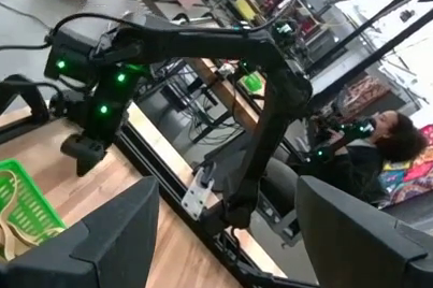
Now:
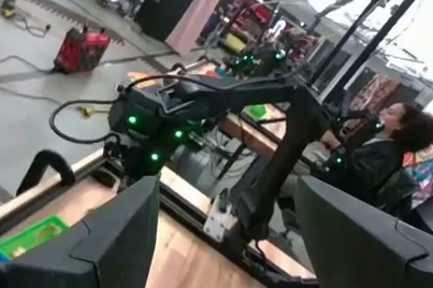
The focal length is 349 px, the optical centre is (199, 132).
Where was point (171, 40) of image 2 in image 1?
out of view
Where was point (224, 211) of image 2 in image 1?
[205, 186]
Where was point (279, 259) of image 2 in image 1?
[251, 249]
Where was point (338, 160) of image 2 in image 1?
[320, 153]
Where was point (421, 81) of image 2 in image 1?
[407, 92]
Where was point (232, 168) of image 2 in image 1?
[210, 134]
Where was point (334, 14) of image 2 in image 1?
[344, 4]
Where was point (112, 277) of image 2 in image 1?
on the gripper
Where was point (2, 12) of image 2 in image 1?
out of view
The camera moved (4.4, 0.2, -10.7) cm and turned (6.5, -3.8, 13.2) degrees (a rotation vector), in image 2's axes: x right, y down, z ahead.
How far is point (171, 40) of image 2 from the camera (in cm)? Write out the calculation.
Match in image 1: out of view, so can't triangulate
Depth ≈ 567.6 cm
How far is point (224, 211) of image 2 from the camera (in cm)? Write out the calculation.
Match in image 1: (205, 186)
Lens distortion: small
Corrected for the turn = (205, 186) rotated by (-6.5, 3.8, -13.2) degrees = (246, 222)
Shift in x = 246 - 224 = 22 px
Pixels from centre = 246 - 199 = 47 px
Depth = (focal length * move right - pixels from centre * move ahead) / shift = (349 * 4.4 - 47 * (-10.7)) / 22 = (1535.6 - (-502.9)) / 22 = 2038.5 / 22 = 92.7 cm
